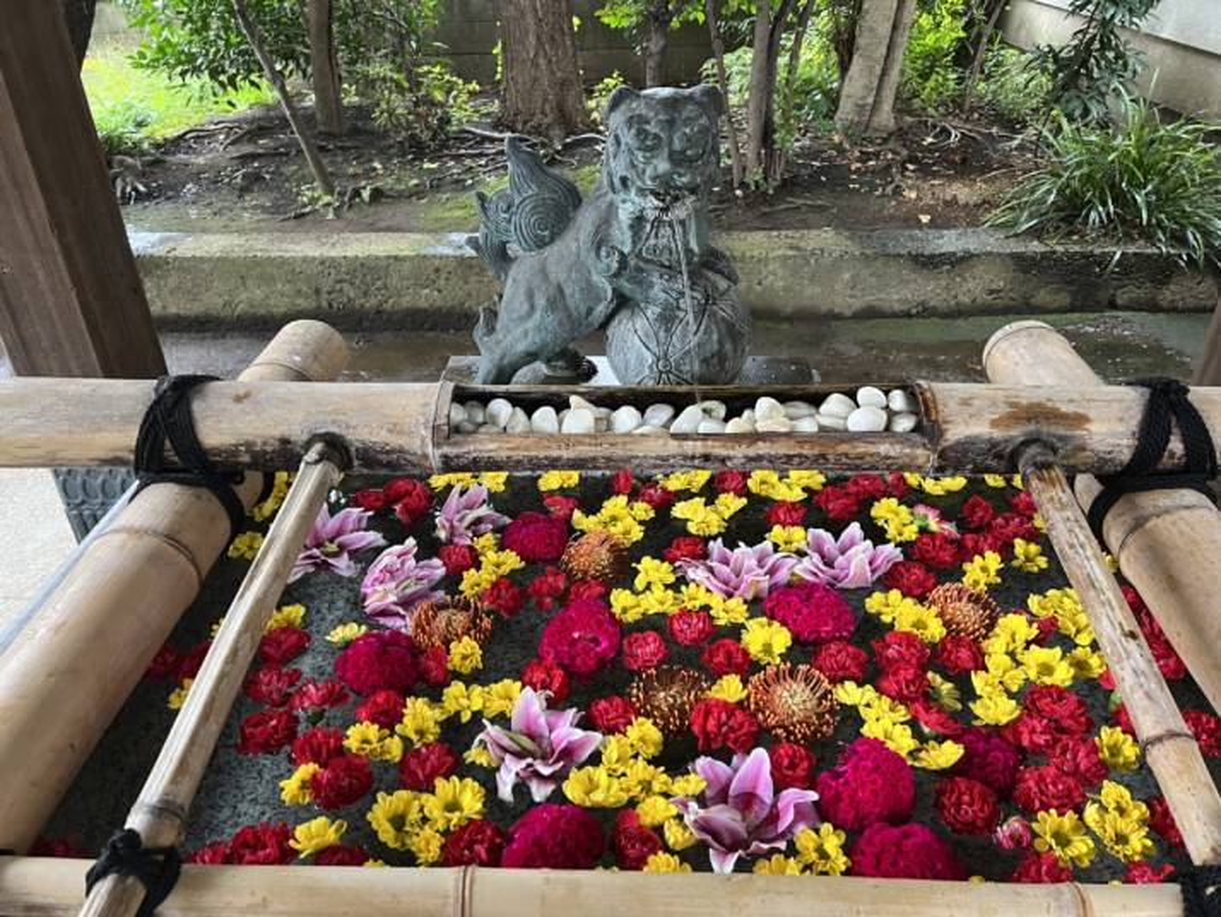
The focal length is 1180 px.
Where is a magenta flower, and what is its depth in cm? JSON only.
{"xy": [744, 810], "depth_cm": 117.5}
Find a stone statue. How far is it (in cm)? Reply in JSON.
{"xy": [616, 254], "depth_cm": 157.9}
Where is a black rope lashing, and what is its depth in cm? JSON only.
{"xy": [183, 445], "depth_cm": 138.8}
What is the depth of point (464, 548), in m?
1.50
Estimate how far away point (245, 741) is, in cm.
123.5
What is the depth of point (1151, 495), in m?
1.35
